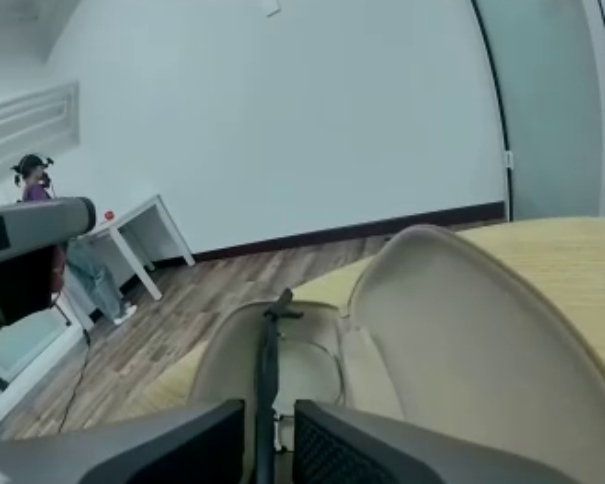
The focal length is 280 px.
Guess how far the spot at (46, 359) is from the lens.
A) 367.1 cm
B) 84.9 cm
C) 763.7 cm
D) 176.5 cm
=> D)
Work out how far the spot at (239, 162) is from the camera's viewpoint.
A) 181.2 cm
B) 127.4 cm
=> A)
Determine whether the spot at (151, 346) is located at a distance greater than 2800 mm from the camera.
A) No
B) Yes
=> A)
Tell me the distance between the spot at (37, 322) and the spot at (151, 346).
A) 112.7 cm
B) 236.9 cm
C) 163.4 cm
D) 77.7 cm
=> C)
